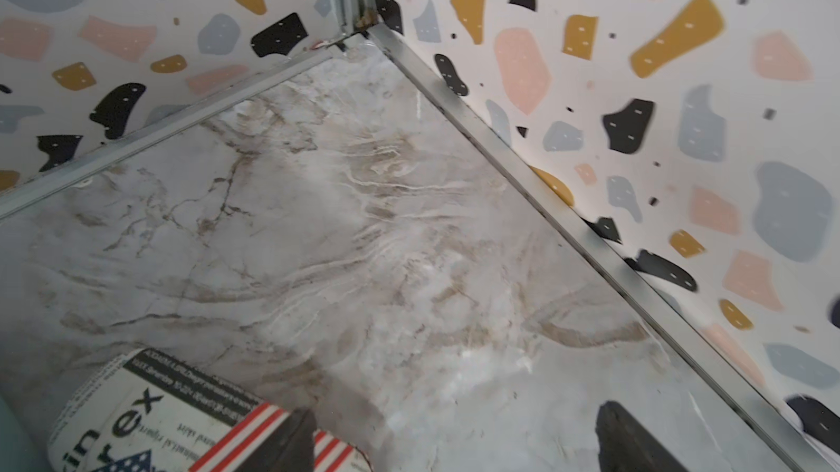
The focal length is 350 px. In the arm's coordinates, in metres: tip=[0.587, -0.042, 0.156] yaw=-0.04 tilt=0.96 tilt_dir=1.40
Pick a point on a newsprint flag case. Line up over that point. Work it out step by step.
Newsprint flag case: pixel (173, 435)
Spot straight below the gripper: (411, 421)
Offset right in the image ≈ -0.117 m
Offset up in the image ≈ -0.006 m
Image right, in the arm's axes = (cos(yaw), sin(yaw)) = (cos(-0.04), sin(-0.04)) = (0.999, -0.040)
Image up, in the arm's axes = (-sin(yaw), cos(yaw)) = (0.040, 0.999)
Move = offset right * image right + offset up * image up = -0.117 * (0.999, -0.040) + (-0.006) * (0.040, 0.999) = (-0.117, -0.001) m
New position = tip + move = (0.587, -0.042) + (-0.117, -0.001) = (0.470, -0.043) m
Length of the move = sqrt((-0.117)^2 + (-0.001)^2) = 0.117 m
Lined up before the move (within 0.02 m)? 0.117 >= 0.02, so no
